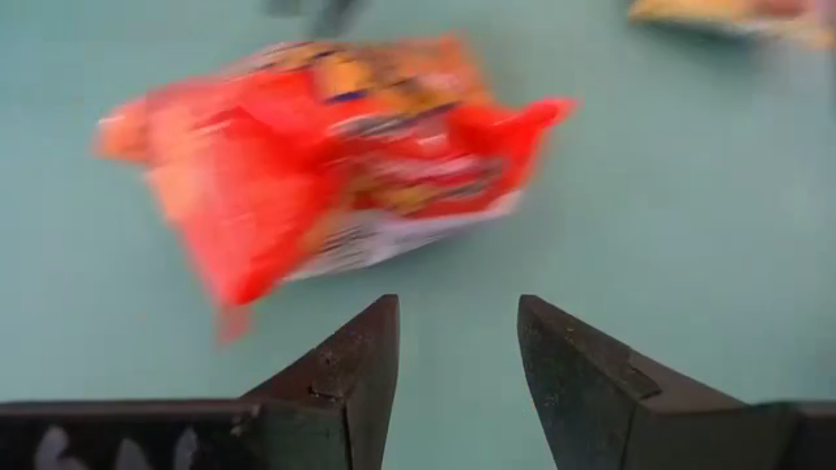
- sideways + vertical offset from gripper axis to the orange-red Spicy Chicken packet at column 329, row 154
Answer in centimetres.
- left 3.4 centimeters; up 3.9 centimeters
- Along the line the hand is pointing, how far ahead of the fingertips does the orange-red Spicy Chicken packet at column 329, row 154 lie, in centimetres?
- around 1.3 centimeters
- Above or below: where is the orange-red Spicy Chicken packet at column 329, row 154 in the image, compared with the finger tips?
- above
